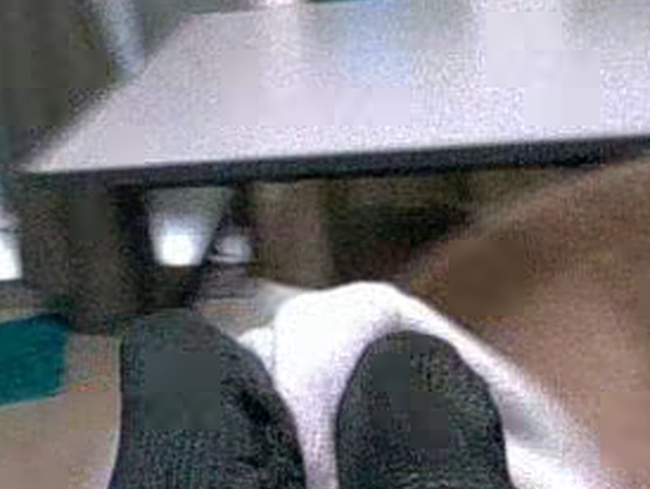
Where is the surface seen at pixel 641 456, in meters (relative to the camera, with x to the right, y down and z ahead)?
(0.180, 0.122, 0.568)

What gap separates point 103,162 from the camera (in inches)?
32.00

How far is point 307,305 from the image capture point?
0.346 feet

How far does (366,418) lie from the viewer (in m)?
0.078

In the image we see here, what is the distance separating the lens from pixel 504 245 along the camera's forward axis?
62.8 centimetres

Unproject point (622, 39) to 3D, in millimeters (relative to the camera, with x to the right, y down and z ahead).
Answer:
(291, -202, 986)

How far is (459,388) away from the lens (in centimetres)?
8.0

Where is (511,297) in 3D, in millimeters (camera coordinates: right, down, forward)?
(110, 32, 588)

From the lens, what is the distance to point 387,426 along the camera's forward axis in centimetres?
7.6

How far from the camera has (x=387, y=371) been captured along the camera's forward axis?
83 millimetres

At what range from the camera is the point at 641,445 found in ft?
1.866

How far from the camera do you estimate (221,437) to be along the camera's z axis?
2.81 inches
